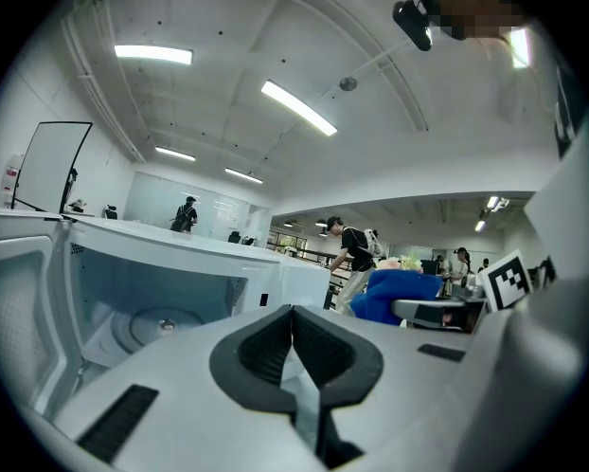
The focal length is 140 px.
Point x=259, y=281 to point x=170, y=277, how far? Measure in feet. 1.0 ft
Between point x=369, y=161 and point x=315, y=140, what's closest to the camera? Point x=369, y=161
Length of the straight line joining point x=305, y=211 and point x=236, y=145? Measure in feet. 10.5 ft
Is point x=305, y=211 nearer the camera than point x=170, y=277, or is it the reverse? Point x=170, y=277
When you look at this picture and think about how far things are from the camera, which would you say is nearer, point x=236, y=145 or point x=259, y=281? Point x=259, y=281
how far away is point x=232, y=231 from point x=369, y=161
Measure in feet. 16.0 ft
